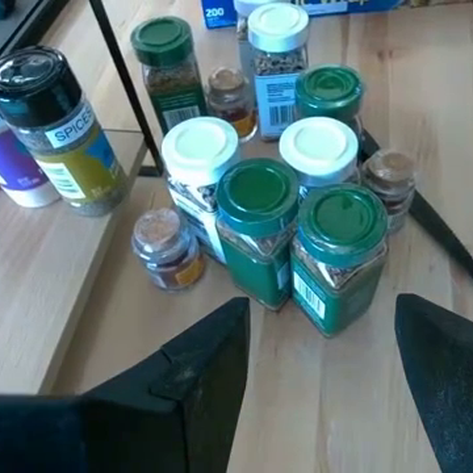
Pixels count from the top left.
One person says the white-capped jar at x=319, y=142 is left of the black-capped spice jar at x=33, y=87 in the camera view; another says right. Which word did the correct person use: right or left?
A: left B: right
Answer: B
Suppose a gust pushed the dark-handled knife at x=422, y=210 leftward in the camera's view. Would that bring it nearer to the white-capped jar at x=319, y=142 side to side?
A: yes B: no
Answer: A
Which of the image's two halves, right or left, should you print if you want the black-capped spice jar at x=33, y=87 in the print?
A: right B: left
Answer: B
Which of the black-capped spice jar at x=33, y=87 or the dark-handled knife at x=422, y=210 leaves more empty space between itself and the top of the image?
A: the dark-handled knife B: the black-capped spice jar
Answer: A
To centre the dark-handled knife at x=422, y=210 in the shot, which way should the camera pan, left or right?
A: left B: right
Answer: B
